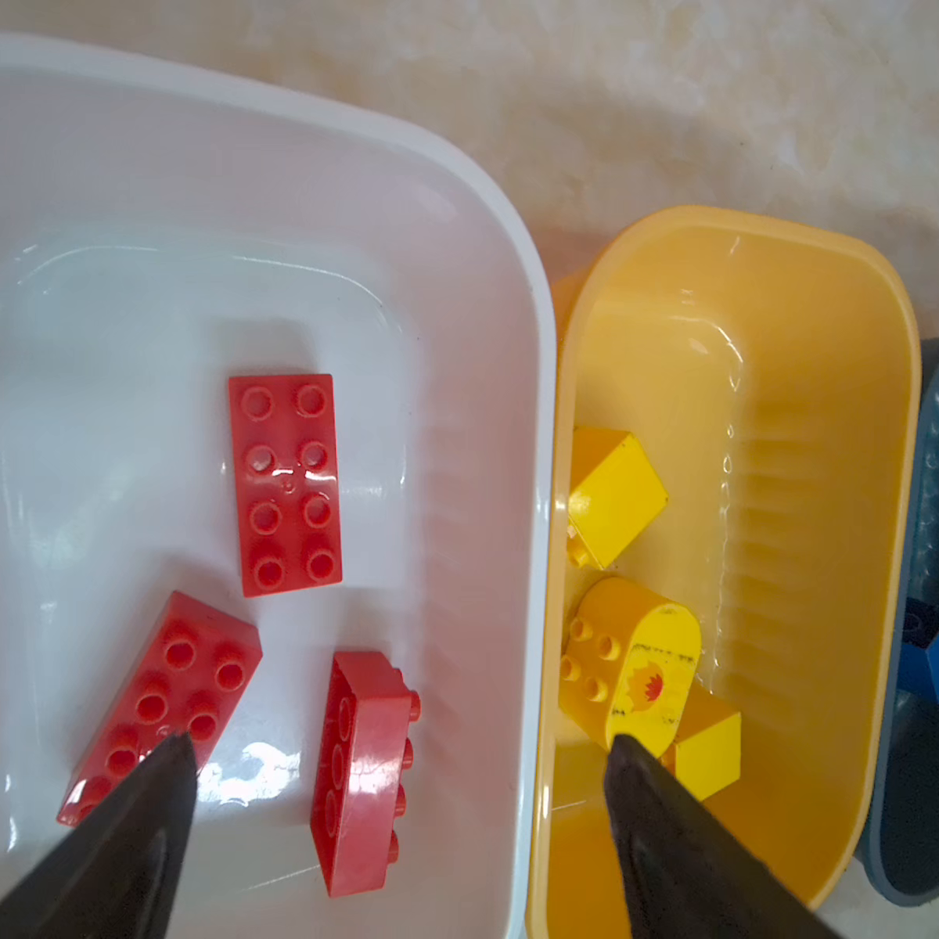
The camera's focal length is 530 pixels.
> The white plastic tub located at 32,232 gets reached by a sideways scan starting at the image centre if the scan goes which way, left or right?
left
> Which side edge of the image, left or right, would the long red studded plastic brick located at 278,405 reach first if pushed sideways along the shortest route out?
left
